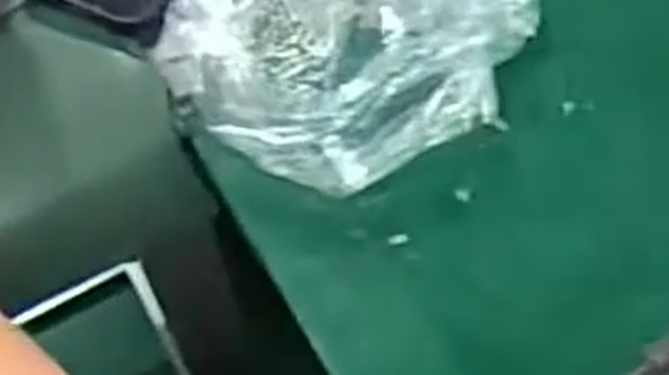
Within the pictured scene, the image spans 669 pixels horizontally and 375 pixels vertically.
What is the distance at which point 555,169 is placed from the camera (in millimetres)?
461

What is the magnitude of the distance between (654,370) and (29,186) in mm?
269

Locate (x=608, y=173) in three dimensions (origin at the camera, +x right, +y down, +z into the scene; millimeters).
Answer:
(114, -6, 460)

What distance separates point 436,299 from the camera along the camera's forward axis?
17.12 inches

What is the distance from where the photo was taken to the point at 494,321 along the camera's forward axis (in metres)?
0.43

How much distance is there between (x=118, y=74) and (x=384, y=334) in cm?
17.3

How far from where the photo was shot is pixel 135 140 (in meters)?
0.48

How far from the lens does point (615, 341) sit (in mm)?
413

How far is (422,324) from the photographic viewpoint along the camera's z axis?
43.2 centimetres

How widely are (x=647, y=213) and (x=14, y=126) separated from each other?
10.91 inches

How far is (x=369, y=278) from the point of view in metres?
0.44

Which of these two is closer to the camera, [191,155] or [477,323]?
[477,323]

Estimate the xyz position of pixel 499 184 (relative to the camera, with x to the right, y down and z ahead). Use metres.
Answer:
(0.068, -0.001, 0.458)

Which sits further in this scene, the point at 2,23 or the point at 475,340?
the point at 2,23

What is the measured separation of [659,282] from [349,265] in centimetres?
12.0

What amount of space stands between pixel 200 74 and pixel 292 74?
4.1cm

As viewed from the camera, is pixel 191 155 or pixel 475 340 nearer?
pixel 475 340

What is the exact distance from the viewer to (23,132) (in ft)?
1.62

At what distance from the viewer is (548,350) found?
0.42m

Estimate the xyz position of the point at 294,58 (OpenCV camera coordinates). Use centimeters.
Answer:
(-1.8, -5.8, 49.0)

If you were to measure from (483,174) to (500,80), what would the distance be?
1.76 inches
